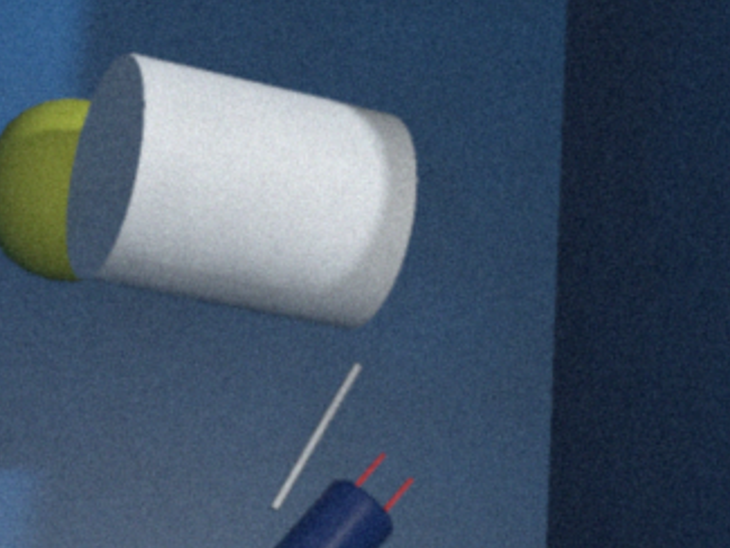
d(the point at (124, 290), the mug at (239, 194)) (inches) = 4.8
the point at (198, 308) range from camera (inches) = 30.1
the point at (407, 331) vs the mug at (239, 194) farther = point at (407, 331)
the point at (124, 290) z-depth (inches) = 29.9
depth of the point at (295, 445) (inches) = 29.8
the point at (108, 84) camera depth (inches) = 26.8
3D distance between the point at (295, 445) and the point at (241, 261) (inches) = 4.7
